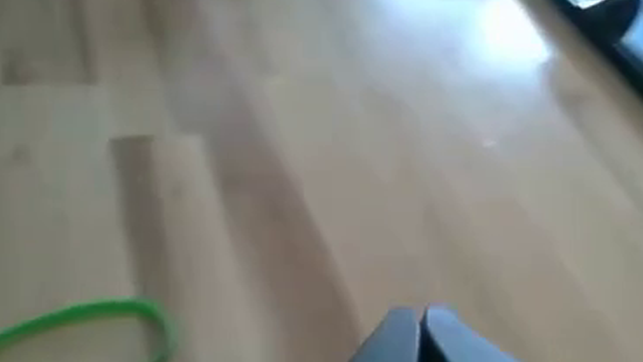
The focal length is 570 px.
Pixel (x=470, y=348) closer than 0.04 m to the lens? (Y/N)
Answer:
N
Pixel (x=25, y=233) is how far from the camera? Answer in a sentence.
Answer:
Pixel (x=25, y=233) has a depth from the camera of 241 mm.
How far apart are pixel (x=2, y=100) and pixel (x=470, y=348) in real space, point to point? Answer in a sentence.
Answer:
Pixel (x=470, y=348) lies at a distance from pixel (x=2, y=100) of about 280 mm.
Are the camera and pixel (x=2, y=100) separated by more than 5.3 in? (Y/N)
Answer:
Y
